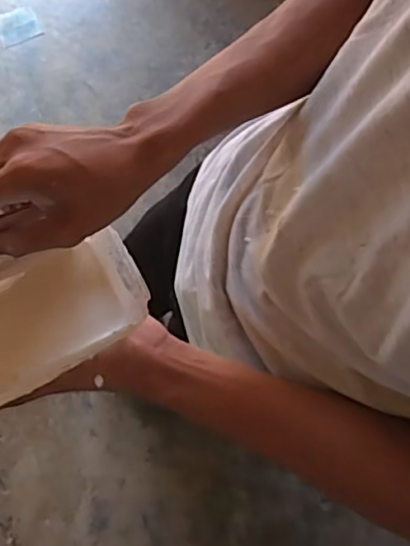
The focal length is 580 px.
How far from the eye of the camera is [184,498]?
145.5cm

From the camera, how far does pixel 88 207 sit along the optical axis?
1.192ft

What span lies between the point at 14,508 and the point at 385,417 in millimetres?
1167

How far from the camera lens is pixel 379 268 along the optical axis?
1.173 feet

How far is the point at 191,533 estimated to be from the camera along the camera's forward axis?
1432 mm

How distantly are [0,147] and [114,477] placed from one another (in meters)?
1.23

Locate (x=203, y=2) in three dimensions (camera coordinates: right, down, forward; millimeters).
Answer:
(-6, -837, 1701)

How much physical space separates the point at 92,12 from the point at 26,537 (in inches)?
56.23

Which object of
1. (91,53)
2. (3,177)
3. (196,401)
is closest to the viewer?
(3,177)

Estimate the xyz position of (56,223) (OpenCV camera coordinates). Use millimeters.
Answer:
(-95, -32, 358)

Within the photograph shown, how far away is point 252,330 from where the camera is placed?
1.620ft

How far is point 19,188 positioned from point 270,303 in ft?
0.71

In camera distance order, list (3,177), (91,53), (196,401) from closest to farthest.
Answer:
(3,177), (196,401), (91,53)

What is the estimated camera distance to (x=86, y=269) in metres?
0.48

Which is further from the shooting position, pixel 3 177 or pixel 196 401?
pixel 196 401

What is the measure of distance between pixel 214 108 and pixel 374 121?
116mm

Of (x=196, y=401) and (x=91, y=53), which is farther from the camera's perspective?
(x=91, y=53)

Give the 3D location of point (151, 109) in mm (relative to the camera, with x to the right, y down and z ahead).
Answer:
(-38, -114, 387)

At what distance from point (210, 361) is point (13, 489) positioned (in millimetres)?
1108

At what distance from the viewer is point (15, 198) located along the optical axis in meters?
0.34

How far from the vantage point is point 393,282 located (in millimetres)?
348

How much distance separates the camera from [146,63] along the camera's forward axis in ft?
5.40
